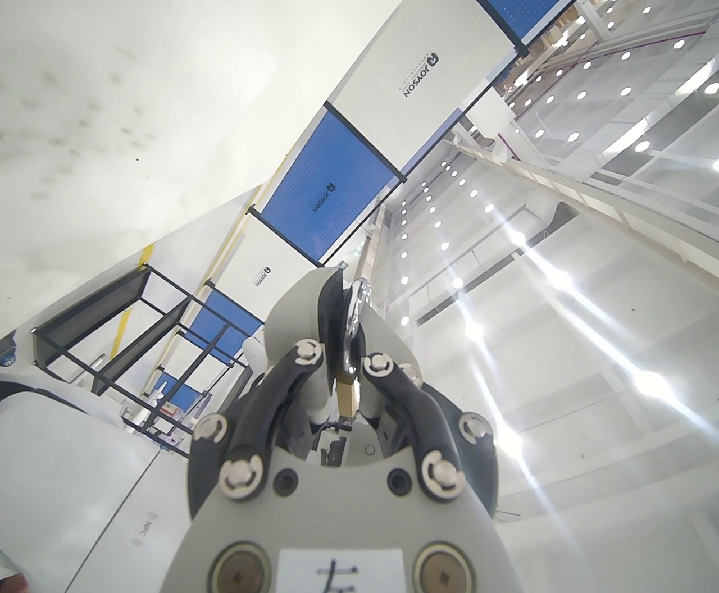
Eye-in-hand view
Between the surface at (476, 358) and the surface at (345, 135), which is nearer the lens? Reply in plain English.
From the camera's viewpoint, the closer of the surface at (345, 135) and the surface at (476, 358) is the surface at (345, 135).

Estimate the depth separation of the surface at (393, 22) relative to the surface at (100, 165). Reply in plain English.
The additional distance from the camera to the surface at (393, 22), beyond the surface at (100, 165), is 1.97 m.

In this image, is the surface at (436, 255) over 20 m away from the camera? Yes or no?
No.

